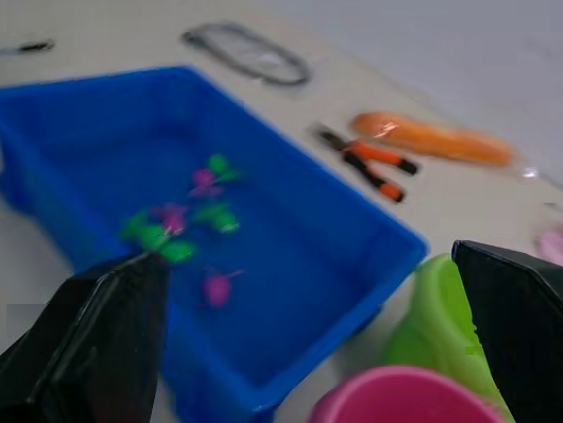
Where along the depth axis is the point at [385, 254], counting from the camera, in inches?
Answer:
12.6 in
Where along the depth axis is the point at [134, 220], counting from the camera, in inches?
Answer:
12.8 in
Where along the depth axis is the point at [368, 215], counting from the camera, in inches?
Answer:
12.9 in
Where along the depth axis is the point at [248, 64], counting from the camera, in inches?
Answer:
27.0 in
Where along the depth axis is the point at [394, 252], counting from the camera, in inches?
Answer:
12.4 in
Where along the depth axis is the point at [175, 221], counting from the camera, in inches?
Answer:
13.1 in
